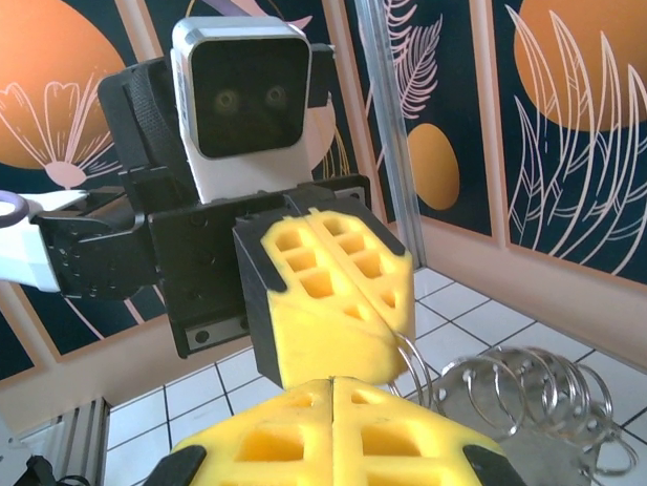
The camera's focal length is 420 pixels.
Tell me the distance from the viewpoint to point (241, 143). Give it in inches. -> 6.2 inches
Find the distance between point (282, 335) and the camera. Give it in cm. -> 12.0 centimeters
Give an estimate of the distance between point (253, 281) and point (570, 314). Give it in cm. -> 66.2 centimeters
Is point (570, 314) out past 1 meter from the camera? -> no
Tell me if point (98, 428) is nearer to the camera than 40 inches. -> yes
